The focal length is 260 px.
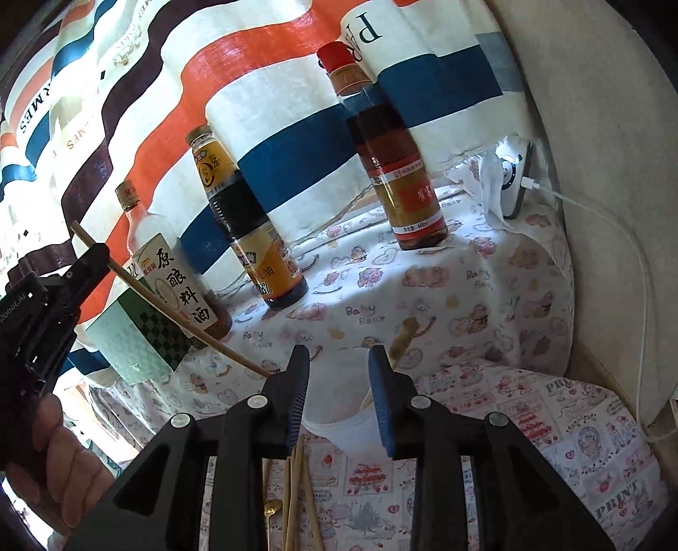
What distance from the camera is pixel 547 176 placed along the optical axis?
199 millimetres

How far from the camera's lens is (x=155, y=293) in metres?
0.284

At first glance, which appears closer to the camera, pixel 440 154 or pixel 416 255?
pixel 440 154

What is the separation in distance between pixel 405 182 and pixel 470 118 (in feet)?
0.335

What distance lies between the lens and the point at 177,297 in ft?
0.961

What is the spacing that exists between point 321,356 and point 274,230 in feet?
0.514

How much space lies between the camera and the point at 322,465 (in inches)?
10.00

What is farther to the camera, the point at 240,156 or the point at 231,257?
the point at 231,257

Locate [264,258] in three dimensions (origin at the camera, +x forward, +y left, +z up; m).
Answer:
(0.287, 0.085, 0.031)

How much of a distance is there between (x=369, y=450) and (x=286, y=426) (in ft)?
0.628

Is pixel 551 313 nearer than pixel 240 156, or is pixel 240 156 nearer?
pixel 240 156

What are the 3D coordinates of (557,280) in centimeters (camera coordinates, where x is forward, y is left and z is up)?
(24.1, -27.3, 0.6)

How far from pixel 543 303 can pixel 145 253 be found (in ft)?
1.681

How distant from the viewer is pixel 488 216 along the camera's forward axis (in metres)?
0.247

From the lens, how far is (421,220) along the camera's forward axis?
26.4 cm

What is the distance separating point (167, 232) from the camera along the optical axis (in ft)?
0.895

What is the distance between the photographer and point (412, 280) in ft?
0.838
